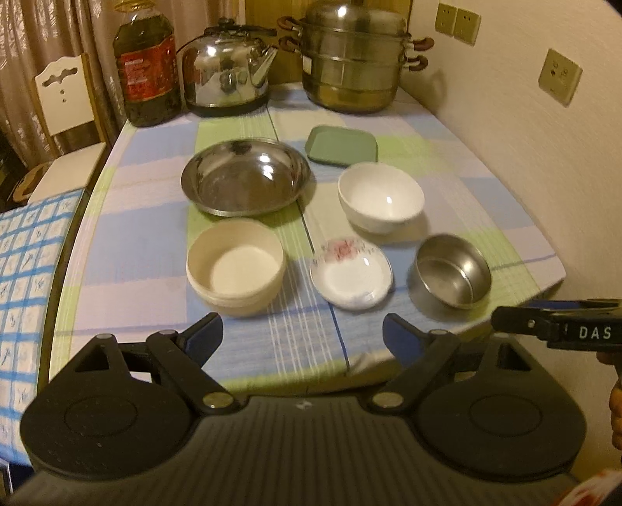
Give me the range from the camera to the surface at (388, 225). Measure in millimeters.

364 millimeters

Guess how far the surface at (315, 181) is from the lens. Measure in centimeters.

49.4 centimeters

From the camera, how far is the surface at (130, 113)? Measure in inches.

22.8 inches

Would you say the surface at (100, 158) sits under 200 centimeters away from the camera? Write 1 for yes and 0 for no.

1

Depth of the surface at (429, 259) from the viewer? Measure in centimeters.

38.6 centimeters

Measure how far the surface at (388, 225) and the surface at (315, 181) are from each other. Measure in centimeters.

18.0 centimeters

